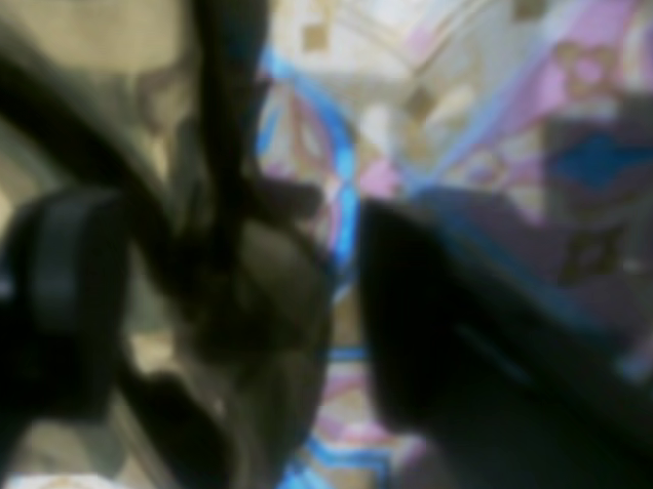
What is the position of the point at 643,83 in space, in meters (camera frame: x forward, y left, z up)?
(0.158, -0.078, 0.041)

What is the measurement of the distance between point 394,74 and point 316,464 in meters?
0.120

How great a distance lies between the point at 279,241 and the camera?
153 mm

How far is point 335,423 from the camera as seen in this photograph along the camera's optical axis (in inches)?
6.95

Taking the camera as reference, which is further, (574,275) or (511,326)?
(574,275)

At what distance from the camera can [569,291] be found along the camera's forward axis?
0.547ft

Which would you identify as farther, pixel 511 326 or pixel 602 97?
pixel 602 97

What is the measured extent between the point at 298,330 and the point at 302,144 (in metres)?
0.053

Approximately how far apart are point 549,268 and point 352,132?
6.5 centimetres

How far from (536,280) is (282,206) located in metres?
0.073

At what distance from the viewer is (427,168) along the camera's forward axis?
0.163 m

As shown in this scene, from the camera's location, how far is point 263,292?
0.478 ft

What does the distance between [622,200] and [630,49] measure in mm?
38

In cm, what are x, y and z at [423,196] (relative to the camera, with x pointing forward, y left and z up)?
(16.4, -2.6, 1.3)

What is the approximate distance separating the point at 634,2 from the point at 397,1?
0.187 ft

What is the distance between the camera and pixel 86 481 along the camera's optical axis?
184mm

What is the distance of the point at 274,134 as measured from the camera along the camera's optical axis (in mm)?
162

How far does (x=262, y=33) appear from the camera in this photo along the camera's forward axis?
0.516 ft

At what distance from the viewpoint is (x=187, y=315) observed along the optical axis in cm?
13.9

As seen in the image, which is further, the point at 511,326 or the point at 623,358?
the point at 623,358

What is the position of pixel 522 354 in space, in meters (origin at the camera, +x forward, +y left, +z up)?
(0.075, -0.024, -0.014)
